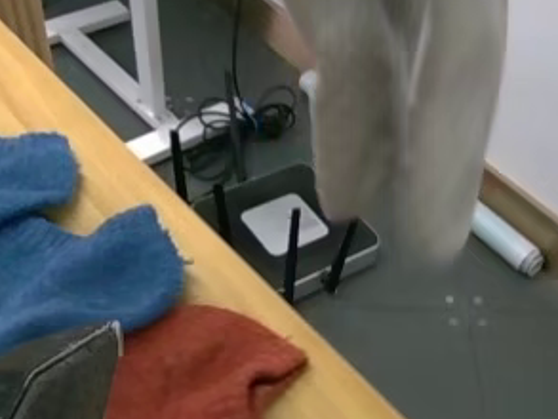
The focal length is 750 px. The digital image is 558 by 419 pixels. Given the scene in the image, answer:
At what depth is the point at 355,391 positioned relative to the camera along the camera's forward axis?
0.854 feet

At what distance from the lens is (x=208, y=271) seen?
0.984 feet

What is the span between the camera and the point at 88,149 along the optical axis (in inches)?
14.15

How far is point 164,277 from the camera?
0.29m

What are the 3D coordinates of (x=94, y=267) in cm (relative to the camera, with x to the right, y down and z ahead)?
(-7.0, 2.2, 28.7)

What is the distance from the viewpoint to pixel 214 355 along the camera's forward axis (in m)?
0.26

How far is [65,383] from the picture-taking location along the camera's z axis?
0.08 m

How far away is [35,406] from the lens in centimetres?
7.4

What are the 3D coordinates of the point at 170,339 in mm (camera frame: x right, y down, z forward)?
(-39, 47, 269)

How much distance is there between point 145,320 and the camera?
0.27 m

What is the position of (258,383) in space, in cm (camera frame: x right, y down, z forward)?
(-0.7, 6.0, 25.4)

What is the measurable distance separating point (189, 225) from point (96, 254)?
4.4 centimetres

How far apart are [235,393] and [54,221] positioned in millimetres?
126

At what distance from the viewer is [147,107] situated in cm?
134.8
